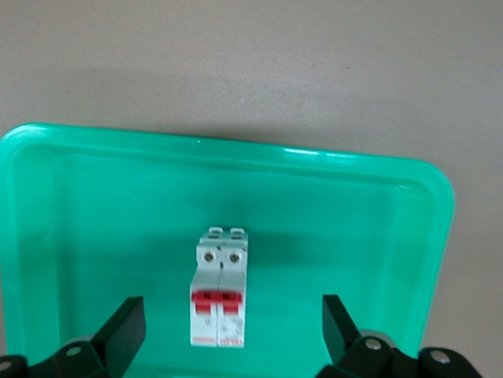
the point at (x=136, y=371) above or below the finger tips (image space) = below
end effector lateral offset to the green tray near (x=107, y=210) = 4.3 in left
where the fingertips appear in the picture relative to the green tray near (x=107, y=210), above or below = below
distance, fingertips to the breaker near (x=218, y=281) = 1.4 in
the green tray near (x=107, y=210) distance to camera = 9.9 in
